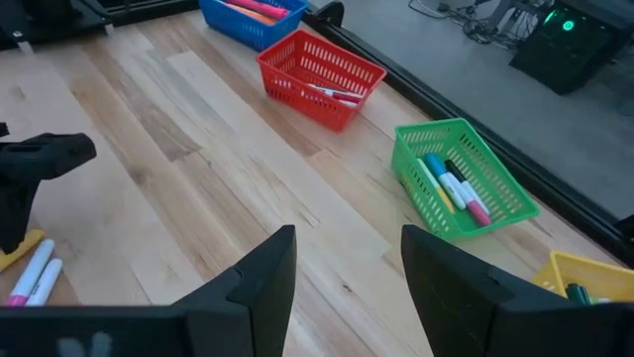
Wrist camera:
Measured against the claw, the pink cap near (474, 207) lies right.
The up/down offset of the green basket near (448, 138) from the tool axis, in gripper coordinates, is 4.5cm down.
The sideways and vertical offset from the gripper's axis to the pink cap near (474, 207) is 17.9cm right and 11.3cm down.
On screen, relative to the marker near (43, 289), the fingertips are higher.
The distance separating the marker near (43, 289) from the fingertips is 28.7cm.
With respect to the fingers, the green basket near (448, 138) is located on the right.
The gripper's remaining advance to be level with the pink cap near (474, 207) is 25.7cm.
